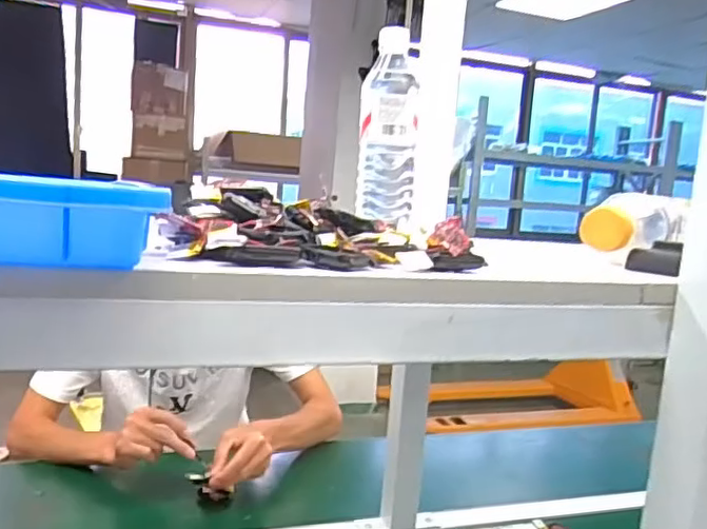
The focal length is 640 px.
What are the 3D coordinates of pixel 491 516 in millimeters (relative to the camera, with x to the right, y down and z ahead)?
(181, 332, 845)

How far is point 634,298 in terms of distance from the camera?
0.464 m

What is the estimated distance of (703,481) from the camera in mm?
459

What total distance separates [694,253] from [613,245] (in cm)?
9.0

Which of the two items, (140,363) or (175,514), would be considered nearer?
(140,363)

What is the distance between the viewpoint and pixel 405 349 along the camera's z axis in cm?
41.3

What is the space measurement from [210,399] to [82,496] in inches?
10.90

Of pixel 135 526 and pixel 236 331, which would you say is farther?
pixel 135 526

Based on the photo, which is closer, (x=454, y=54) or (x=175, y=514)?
(x=454, y=54)

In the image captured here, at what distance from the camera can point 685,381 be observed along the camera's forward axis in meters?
0.466

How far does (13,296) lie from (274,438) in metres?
0.707

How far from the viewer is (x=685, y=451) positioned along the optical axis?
0.464 meters

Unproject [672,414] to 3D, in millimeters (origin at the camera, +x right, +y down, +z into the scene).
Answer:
(228, 108, 472)

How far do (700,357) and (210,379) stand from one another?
874 millimetres

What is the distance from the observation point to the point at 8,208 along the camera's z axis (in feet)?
0.969

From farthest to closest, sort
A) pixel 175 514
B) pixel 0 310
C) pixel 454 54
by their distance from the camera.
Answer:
1. pixel 175 514
2. pixel 454 54
3. pixel 0 310

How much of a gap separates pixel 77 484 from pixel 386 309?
813 millimetres

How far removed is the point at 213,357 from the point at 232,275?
4.9 centimetres

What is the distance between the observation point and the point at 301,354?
387 millimetres

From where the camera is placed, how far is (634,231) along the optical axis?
1.854 ft

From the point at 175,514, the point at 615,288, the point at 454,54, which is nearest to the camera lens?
the point at 615,288

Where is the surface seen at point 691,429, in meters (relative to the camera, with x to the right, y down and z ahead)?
(0.236, 0.116, 0.461)

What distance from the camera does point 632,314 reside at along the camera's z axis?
0.451 m
